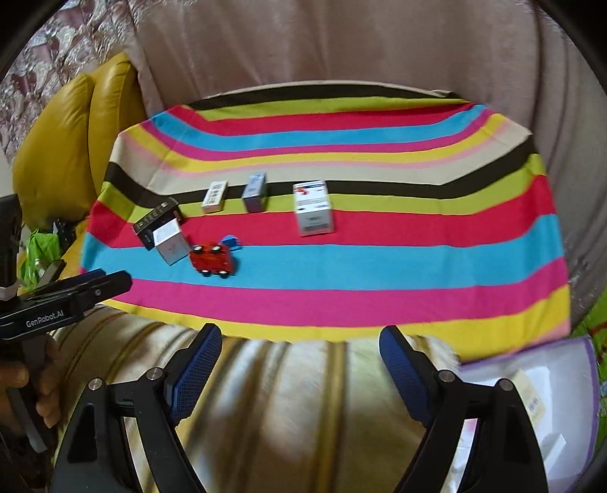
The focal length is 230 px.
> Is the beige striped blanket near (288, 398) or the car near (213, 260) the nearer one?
Pretty sure it's the beige striped blanket.
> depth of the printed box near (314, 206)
I'd estimate 10.6 inches.
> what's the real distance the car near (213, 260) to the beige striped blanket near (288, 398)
About 7.1 inches, straight-line.
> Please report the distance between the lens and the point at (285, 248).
I'd estimate 11.2 inches.
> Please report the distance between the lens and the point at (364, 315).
8.5 inches.
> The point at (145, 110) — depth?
Around 16.0 inches.
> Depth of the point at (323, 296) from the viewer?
Around 9.3 inches.
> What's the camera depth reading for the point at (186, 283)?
Around 10.5 inches.
